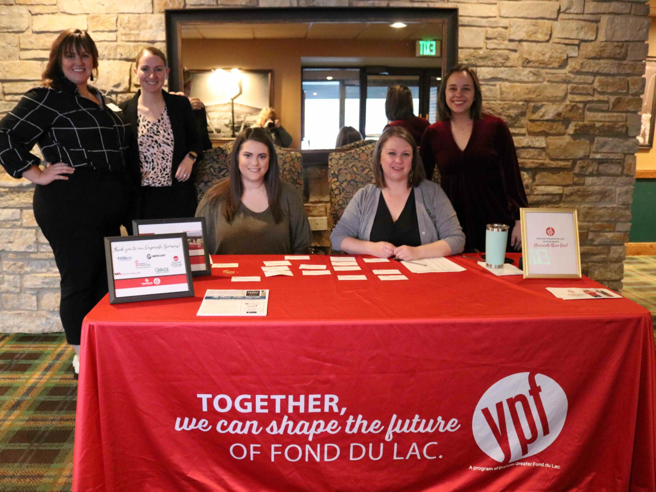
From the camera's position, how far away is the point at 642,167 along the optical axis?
16.8 feet

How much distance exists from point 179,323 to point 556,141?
2.56 metres

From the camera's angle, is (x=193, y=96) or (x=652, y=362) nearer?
(x=652, y=362)

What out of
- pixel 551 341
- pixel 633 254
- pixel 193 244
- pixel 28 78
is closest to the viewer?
pixel 551 341

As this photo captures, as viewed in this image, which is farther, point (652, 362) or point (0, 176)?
point (0, 176)

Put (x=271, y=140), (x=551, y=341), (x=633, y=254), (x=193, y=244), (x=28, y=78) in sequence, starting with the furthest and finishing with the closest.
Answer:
(x=633, y=254)
(x=28, y=78)
(x=271, y=140)
(x=193, y=244)
(x=551, y=341)

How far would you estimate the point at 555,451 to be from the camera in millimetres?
1404

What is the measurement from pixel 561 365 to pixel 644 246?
4461 millimetres

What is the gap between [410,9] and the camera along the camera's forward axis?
286 cm

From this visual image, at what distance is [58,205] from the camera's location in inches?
83.4

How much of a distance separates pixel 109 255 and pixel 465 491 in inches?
43.4

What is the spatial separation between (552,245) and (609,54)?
1909 millimetres

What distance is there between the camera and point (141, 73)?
2.34 metres

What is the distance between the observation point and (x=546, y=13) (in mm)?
2924

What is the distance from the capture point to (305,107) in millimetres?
2980

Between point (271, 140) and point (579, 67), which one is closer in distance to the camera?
point (271, 140)

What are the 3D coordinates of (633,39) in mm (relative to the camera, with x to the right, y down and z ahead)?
(1665, -1128, 2997)

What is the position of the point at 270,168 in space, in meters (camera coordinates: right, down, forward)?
(-0.24, -0.32, 2.23)

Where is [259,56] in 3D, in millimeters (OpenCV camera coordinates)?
(-370, -1023, 2907)

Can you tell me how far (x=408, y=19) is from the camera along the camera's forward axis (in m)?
2.87

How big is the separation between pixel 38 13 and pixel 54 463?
2.19 m

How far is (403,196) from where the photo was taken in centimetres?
220

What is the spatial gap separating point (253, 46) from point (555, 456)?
7.88ft
